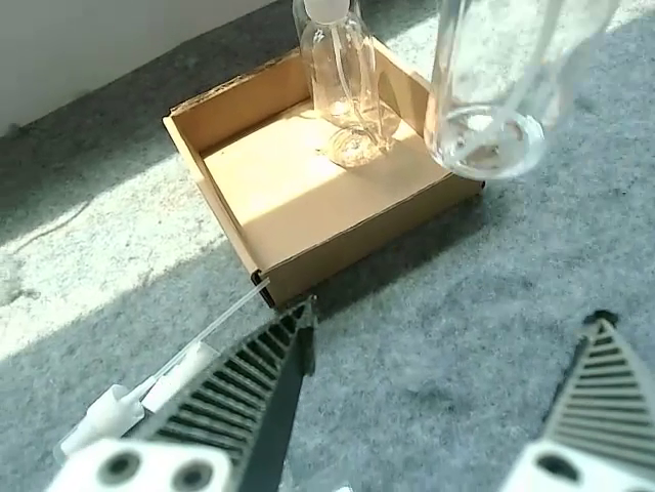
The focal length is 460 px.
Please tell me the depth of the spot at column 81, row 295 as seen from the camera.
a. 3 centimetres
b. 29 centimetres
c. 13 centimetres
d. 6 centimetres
b. 29 centimetres
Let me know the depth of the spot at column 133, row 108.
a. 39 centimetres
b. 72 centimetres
a. 39 centimetres
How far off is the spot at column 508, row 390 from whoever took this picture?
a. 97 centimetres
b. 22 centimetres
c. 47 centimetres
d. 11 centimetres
b. 22 centimetres
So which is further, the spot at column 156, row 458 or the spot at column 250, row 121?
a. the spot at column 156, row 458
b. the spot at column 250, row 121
b. the spot at column 250, row 121
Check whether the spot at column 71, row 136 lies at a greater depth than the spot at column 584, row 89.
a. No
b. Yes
b. Yes
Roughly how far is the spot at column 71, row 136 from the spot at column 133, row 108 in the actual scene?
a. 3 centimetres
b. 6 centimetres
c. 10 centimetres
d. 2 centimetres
b. 6 centimetres
